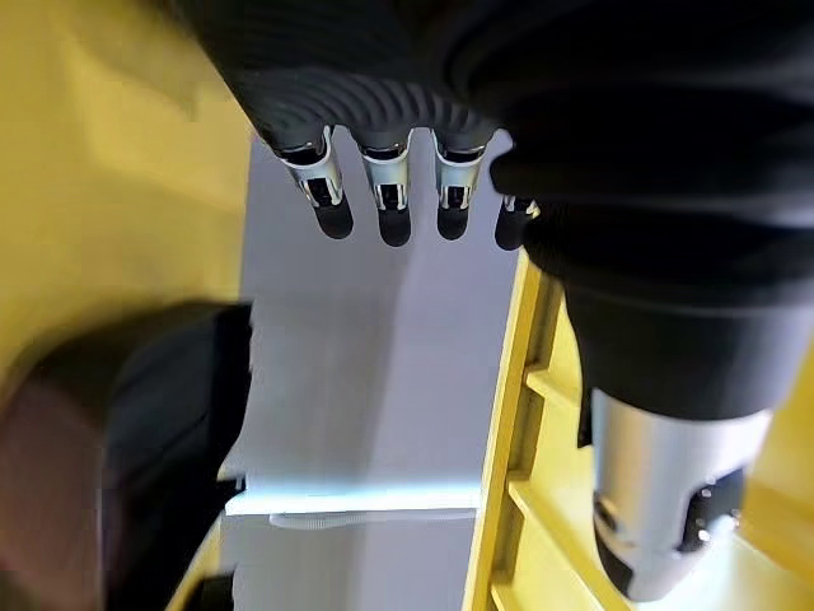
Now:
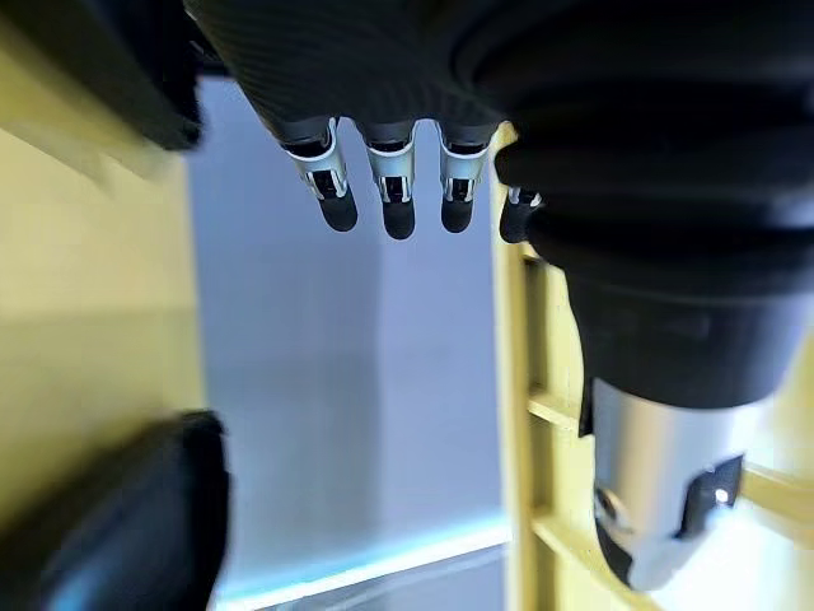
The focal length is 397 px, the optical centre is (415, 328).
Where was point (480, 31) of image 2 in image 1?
on the gripper
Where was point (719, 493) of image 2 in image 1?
on the gripper
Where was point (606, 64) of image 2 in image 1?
on the gripper
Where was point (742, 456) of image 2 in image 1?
on the gripper
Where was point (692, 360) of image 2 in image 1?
on the gripper
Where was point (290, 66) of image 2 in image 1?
on the gripper
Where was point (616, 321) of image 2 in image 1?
on the gripper
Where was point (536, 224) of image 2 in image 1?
on the gripper
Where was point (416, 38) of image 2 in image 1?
on the gripper
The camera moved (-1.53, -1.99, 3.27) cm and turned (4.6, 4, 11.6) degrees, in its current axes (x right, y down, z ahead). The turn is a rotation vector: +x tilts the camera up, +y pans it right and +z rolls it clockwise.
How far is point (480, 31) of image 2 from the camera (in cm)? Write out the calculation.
In image 1: it moves with the camera, so can't triangulate
Estimated depth ≈ 6.1 cm
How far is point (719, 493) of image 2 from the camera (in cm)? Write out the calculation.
In image 1: it moves with the camera, so can't triangulate
Estimated depth ≈ 7.3 cm
